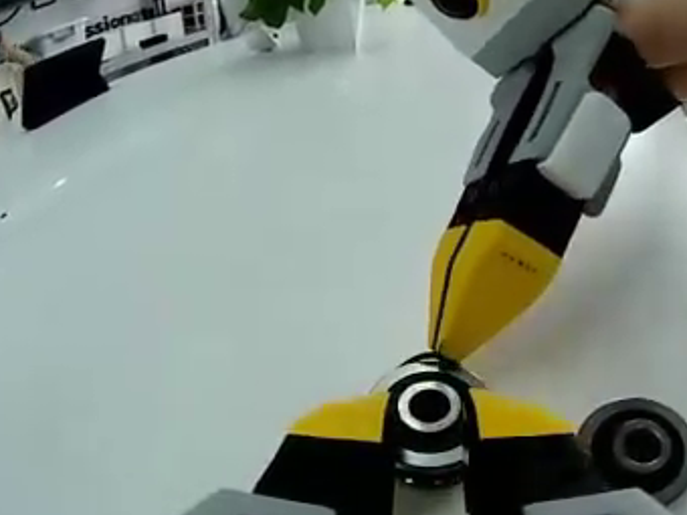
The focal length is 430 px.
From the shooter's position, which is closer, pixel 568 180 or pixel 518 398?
pixel 568 180

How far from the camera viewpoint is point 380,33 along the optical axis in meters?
0.876

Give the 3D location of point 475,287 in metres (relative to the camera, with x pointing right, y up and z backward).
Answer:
(0.040, -0.010, -0.128)

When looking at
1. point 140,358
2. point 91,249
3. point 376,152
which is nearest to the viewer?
point 140,358

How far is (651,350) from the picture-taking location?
0.141 meters

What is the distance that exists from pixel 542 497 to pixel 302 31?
33.21 inches

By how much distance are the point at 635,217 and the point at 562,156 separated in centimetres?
15.3

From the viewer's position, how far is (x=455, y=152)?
316 mm

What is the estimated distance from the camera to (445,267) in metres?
0.148

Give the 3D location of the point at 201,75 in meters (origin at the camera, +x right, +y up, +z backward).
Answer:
(-0.286, 0.327, -0.730)

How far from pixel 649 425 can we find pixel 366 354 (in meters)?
0.111

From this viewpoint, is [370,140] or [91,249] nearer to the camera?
[91,249]

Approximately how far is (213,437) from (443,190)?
0.667 ft

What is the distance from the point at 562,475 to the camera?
0.230ft

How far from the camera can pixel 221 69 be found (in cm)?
74.2

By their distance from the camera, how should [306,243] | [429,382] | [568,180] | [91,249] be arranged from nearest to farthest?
[568,180]
[429,382]
[306,243]
[91,249]

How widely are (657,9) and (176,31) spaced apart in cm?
274.4

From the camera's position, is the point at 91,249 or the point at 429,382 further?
the point at 91,249

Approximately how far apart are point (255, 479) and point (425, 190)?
0.674ft

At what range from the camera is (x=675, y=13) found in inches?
4.72

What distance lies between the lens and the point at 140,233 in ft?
0.917

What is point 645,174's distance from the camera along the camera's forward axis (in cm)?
25.1

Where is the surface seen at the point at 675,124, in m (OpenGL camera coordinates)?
(0.330, 0.129, -0.318)
